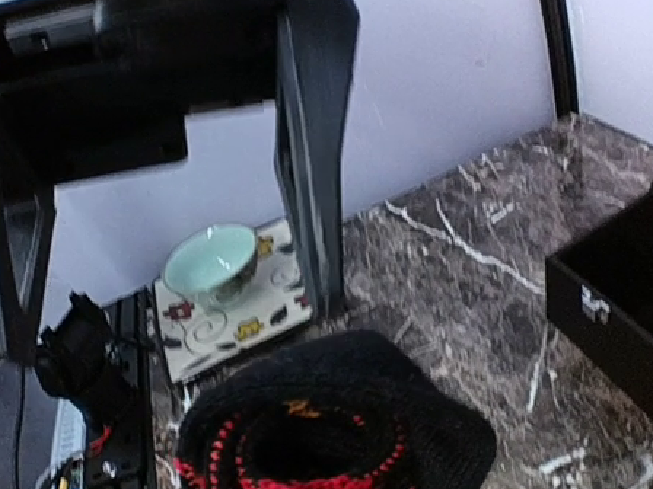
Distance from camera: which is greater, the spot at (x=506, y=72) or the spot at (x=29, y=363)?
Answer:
The spot at (x=506, y=72)
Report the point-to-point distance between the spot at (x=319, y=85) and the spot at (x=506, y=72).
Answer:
Roughly 26.7 inches
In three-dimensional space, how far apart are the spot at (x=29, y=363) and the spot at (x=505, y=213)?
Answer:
Roughly 21.8 inches
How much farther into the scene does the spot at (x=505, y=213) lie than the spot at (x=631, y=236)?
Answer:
Roughly 6.6 inches
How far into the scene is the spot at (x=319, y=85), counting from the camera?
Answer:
Roughly 4.5 inches
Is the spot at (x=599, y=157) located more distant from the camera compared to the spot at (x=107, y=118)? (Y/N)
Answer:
Y
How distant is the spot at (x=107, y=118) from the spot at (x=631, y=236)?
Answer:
Roughly 17.4 inches
